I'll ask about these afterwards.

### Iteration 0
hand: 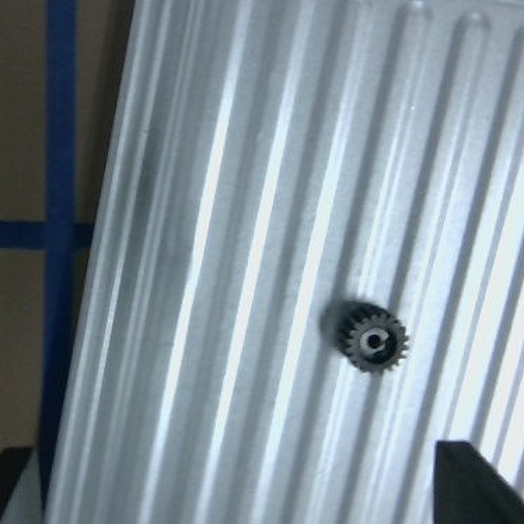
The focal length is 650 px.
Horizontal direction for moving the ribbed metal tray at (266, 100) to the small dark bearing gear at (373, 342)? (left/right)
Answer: right
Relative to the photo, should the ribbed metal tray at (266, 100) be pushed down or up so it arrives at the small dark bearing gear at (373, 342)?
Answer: down

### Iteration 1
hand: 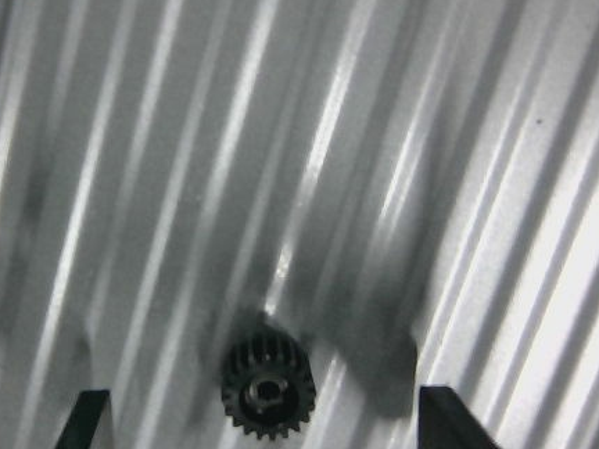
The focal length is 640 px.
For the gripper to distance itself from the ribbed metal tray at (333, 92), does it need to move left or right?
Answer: left
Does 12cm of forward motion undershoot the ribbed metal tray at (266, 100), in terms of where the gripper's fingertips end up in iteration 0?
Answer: no
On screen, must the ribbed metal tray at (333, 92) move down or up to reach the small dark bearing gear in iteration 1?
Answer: down
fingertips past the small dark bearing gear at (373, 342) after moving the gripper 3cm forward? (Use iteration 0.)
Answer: no
